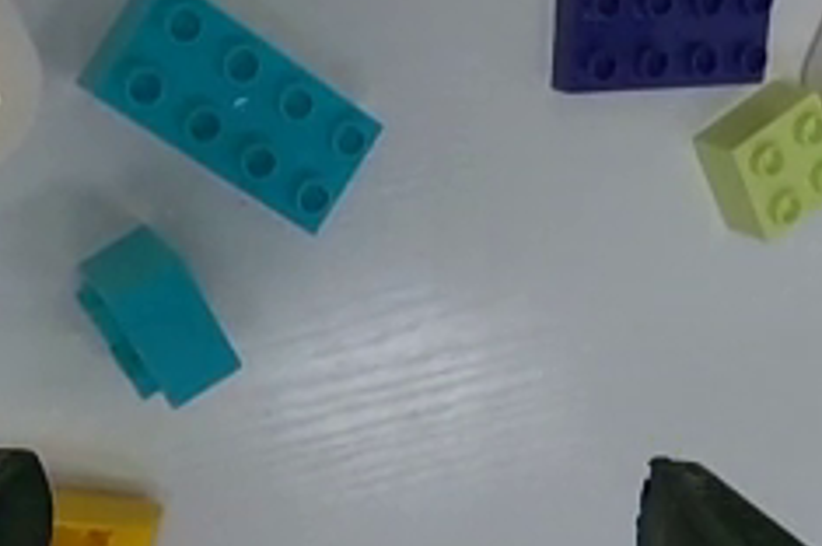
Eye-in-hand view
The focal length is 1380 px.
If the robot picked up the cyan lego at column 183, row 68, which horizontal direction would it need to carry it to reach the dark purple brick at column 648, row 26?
right
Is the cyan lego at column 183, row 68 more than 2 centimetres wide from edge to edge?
Yes
